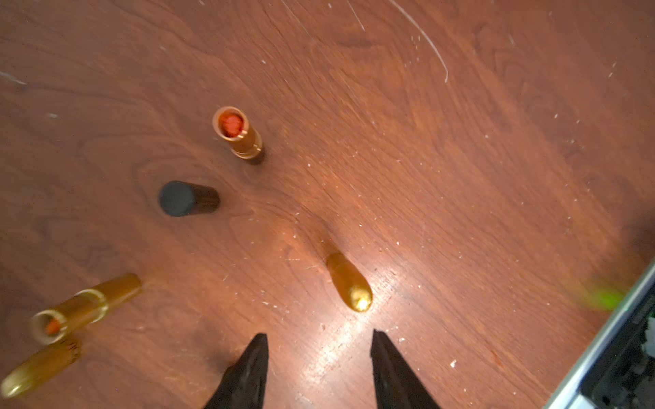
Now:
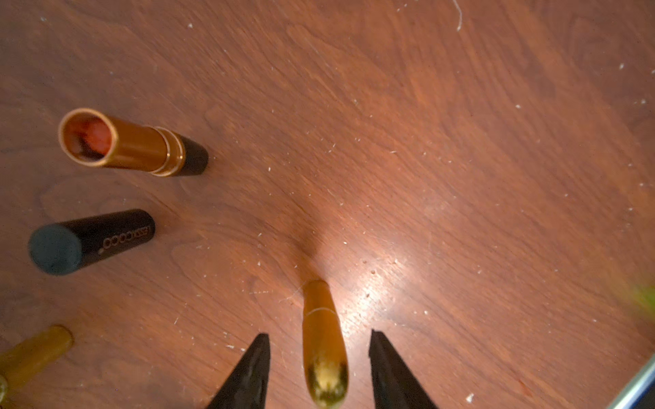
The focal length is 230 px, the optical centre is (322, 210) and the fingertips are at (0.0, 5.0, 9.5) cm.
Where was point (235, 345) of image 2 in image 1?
[269, 302]
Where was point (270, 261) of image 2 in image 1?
[303, 235]
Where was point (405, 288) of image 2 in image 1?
[404, 265]
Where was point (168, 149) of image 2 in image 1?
[255, 140]
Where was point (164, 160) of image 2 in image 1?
[250, 147]
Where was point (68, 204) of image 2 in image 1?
[157, 178]
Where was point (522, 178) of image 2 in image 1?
[490, 188]
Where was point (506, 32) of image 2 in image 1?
[477, 86]
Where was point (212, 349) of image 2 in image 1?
[250, 304]
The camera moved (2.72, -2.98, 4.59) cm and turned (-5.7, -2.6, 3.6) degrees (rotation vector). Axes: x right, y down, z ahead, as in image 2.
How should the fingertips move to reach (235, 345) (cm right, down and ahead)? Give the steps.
In image 1: (269, 302)
Lens distortion: small
Corrected for the turn = (269, 302) rotated by (5.7, 2.6, -3.6) degrees = (286, 278)
Shift in y = 278 - 345 = -67 px
Pixels from centre = 278 - 210 = 68 px
Depth = (focal length * move down - pixels from centre * move ahead) / shift = (230 * (-2.98) - 68 * 4.59) / (-67) = (-685.4 - 312.12) / (-67) = -997.52 / (-67) = 14.9 cm
Right of the camera ≈ -5.6 cm
Down from the camera ≈ 8.2 cm
Offset = (right, down, depth) - fingertips = (-5.6, 8.2, 14.9) - (0.0, 5.0, 9.5) = (-5.6, 3.2, 5.4) cm
Would closing now pinch that exact spot? no
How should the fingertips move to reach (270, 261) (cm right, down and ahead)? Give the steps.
In image 1: (303, 235)
Lens distortion: small
Corrected for the turn = (303, 235) rotated by (5.7, 2.6, -3.6) degrees = (314, 213)
Shift in y = 213 - 261 = -48 px
Pixels from centre = 213 - 210 = 3 px
Depth = (focal length * move down - pixels from centre * move ahead) / shift = (230 * (-2.98) - 3 * 4.59) / (-48) = (-685.4 - 13.77) / (-48) = -699.17 / (-48) = 14.6 cm
Right of the camera ≈ -3.3 cm
Down from the camera ≈ 3.0 cm
Offset = (right, down, depth) - fingertips = (-3.3, 3.0, 14.6) - (0.0, 5.0, 9.5) = (-3.3, -2.0, 5.1) cm
Would closing now pinch that exact spot? no
